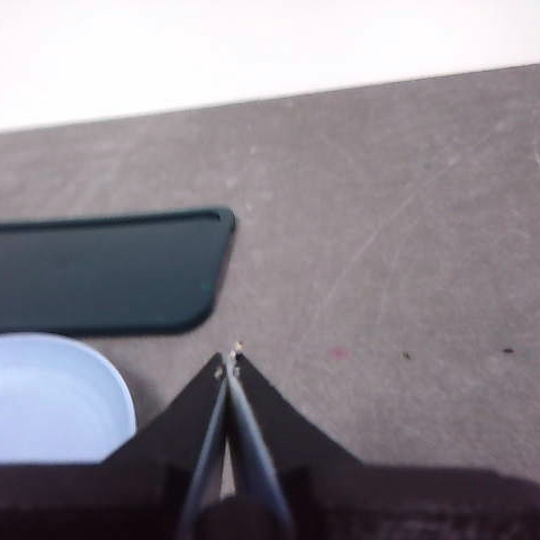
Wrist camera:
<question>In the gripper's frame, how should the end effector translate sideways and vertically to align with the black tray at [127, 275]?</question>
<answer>left by 7.8 cm, down by 7.5 cm</answer>
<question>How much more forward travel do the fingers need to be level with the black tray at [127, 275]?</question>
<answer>~25.1 cm</answer>
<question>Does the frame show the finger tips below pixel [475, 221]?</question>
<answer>yes</answer>
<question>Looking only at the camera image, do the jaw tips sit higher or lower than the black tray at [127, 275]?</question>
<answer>lower</answer>
